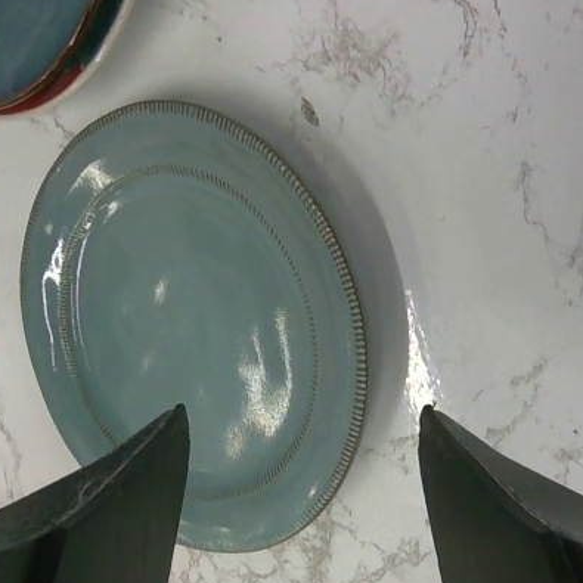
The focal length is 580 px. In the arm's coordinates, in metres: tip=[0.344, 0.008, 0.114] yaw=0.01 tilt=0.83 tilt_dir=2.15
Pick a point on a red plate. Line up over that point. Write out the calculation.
Red plate: pixel (43, 96)
Spot straight below the gripper: (431, 352)
Offset right in the picture ≈ -0.178 m
Offset up in the picture ≈ 0.112 m
Picture right, in the arm's axes = (cos(yaw), sin(yaw)) = (cos(0.01), sin(0.01)) = (1.000, 0.010)
Picture up, in the arm's axes = (-sin(yaw), cos(yaw)) = (-0.010, 1.000)
Move = offset right × picture right + offset up × picture up = -0.178 × (1.000, 0.010) + 0.112 × (-0.010, 1.000) = (-0.179, 0.110) m
New position = tip + move = (0.344, 0.008) + (-0.179, 0.110) = (0.165, 0.118) m
Distance to move = √((-0.179)² + 0.110²) = 0.210 m
Lined up before the move (within 0.02 m)? 0.210 ≥ 0.02, so no
